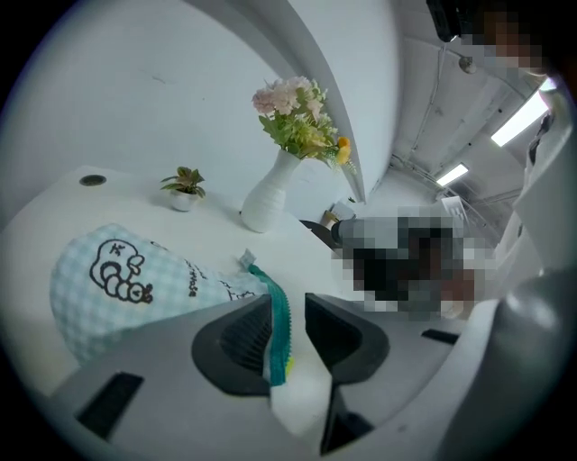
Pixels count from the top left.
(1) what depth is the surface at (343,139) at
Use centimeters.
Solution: 27.0cm
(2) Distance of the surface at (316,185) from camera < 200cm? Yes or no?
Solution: yes
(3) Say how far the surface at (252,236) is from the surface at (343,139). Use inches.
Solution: 12.4in
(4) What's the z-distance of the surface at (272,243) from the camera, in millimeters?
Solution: 329mm
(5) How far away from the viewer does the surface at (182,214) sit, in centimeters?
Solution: 23.4cm
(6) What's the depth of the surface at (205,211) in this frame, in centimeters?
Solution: 29.3cm
